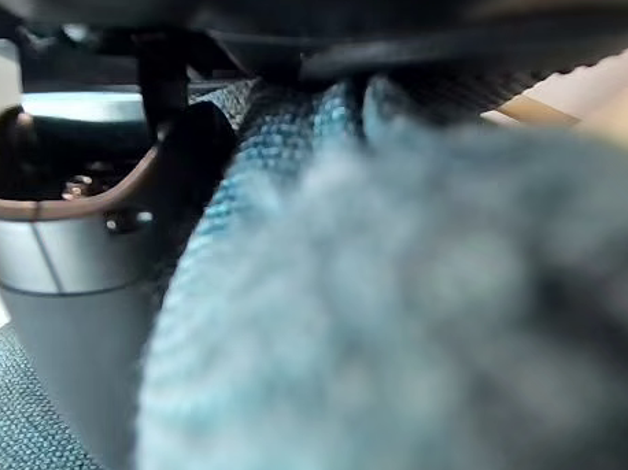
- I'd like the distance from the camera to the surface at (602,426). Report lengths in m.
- around 0.041 m
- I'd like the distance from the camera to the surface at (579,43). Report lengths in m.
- around 0.047 m
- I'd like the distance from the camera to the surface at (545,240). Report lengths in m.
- around 0.052 m
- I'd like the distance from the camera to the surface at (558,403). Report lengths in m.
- around 0.042 m
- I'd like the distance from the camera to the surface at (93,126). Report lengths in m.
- around 0.046 m
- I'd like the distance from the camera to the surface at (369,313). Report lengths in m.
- around 0.048 m
